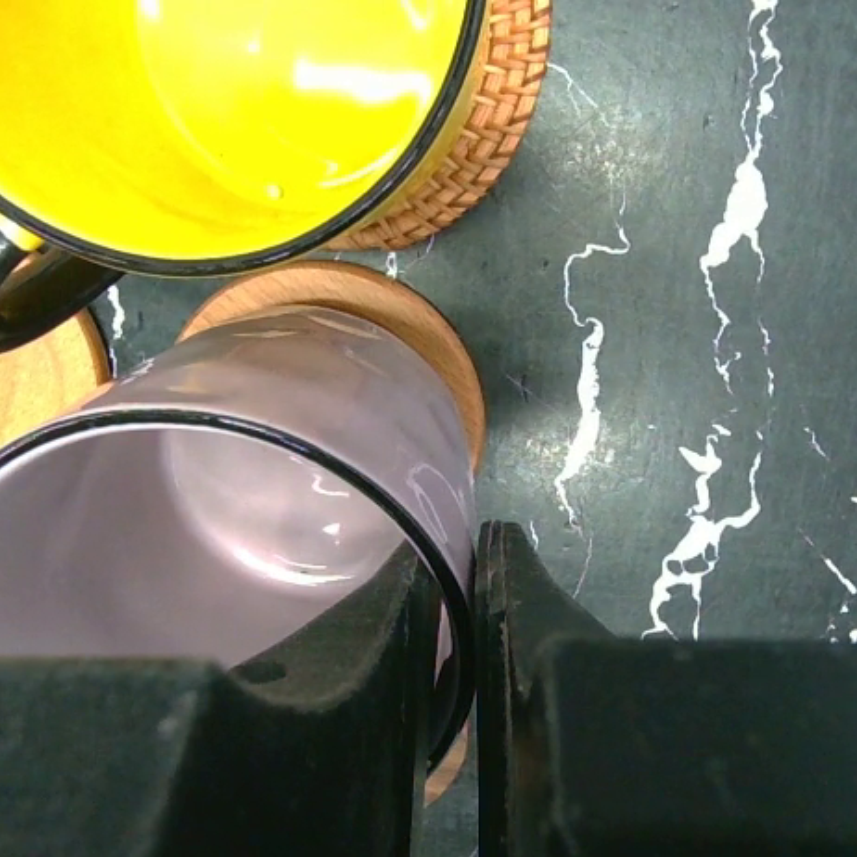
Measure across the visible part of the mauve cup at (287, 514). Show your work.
Actual size ≈ 7.1 cm
Edge pixels: (0, 452), (471, 555)
Size in the image = √((471 - 0)² + (555 - 452)²) = 482 px
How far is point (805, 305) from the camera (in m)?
0.202
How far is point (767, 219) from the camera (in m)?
0.194
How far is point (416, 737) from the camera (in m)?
0.086
